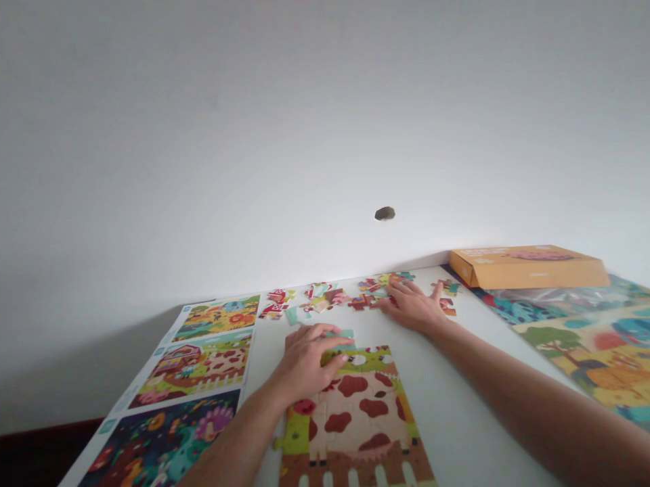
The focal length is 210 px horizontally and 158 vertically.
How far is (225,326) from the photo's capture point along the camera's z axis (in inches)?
17.37

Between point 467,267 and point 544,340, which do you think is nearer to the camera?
point 544,340

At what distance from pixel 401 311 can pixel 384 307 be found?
0.041 m

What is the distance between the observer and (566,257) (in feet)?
1.228

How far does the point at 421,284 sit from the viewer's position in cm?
46.7

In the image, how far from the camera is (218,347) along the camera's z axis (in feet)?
1.295

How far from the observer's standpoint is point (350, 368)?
1.033 ft

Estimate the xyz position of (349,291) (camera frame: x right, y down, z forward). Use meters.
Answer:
(0.059, 0.146, 0.487)

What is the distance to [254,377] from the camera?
327 mm

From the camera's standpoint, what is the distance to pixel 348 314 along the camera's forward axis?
16.60 inches

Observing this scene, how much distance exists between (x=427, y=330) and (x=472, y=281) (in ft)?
0.596

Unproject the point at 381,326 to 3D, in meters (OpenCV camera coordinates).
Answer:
(0.104, 0.198, 0.376)

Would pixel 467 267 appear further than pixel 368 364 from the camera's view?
Yes

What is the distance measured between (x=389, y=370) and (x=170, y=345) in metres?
0.396

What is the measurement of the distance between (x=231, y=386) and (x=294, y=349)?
11.6 centimetres

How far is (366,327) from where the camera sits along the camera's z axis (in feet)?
1.248

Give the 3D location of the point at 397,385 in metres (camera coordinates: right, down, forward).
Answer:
(0.100, 0.254, 0.283)

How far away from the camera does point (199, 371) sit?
357 mm

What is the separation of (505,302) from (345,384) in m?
0.343

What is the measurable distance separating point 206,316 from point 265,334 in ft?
0.539

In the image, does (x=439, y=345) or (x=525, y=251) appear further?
(x=525, y=251)
